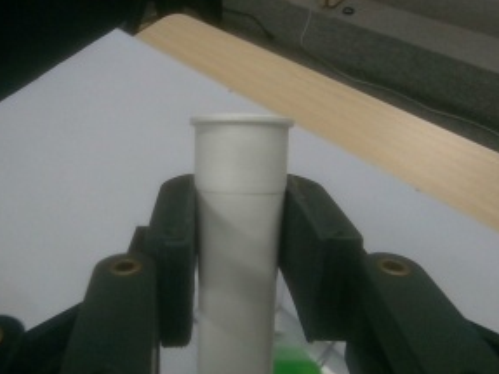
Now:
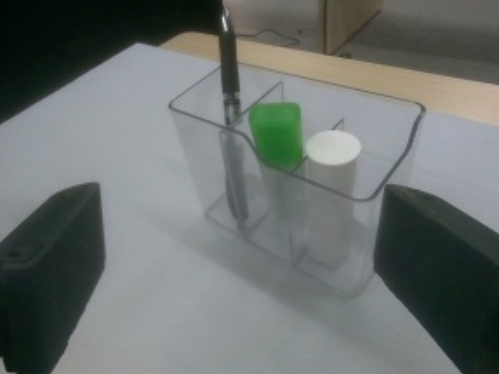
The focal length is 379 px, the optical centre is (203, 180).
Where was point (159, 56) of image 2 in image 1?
[141, 54]
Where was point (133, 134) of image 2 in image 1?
[104, 178]
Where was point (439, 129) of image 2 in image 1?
[453, 234]
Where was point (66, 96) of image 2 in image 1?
[29, 100]
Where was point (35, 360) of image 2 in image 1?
on the gripper
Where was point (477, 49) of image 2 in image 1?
[486, 20]
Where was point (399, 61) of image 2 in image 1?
[403, 24]
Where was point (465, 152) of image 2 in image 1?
[479, 275]
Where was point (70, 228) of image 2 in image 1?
on the gripper
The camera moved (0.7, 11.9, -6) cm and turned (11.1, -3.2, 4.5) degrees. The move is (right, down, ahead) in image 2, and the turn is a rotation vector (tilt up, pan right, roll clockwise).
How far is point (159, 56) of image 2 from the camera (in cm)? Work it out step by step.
Same point in image 1: (141, 54)
Lens distortion: small
With the camera's turn undone = (141, 54) rotated by (-11.1, 3.2, -4.5) degrees = (158, 136)
Parallax in y = 136 - 56 = 80 px
Pixels from centre = 136 - 180 = -44 px
Depth = (focal length * move down - pixels from centre * move ahead) / parallax = (379 * 11.9 - (-44) * (-6)) / 80 = (4510.1 - 264) / 80 = 4246.1 / 80 = 53.1 cm
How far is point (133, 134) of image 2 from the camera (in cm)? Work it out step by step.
Same point in image 1: (104, 178)
Lens distortion: small
With the camera's turn undone = (104, 178) rotated by (-11.1, 3.2, -4.5) degrees = (128, 259)
Parallax in y = 259 - 134 = 125 px
Pixels from centre = 259 - 180 = 79 px
Depth = (focal length * move down - pixels from centre * move ahead) / parallax = (379 * 11.9 - 79 * (-6)) / 125 = (4510.1 - (-474)) / 125 = 4984.1 / 125 = 39.9 cm
